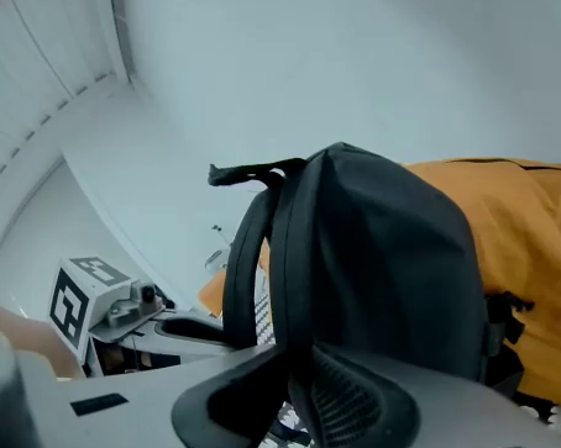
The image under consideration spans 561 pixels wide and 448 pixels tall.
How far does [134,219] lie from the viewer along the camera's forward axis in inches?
68.01

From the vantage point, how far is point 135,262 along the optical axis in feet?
5.724

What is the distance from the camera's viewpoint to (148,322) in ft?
0.499

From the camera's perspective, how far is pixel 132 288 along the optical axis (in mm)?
166

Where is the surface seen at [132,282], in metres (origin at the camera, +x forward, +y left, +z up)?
(0.174, 0.166, -0.059)

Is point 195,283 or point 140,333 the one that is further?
point 195,283

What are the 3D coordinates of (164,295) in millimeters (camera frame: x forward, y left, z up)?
(1855, 1327, -771)

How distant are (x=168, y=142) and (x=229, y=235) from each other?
1214 mm

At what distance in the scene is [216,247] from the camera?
206.4cm

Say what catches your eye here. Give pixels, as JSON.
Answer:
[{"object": "backpack", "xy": [389, 248]}]

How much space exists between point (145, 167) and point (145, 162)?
0.174 feet

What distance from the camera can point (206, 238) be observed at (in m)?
2.016

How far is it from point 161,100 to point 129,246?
145.7 cm

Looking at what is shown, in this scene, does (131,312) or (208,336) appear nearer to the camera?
(131,312)

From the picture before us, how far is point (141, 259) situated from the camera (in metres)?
1.763

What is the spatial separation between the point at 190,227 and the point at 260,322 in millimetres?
1540

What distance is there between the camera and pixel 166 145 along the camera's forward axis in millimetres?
1820
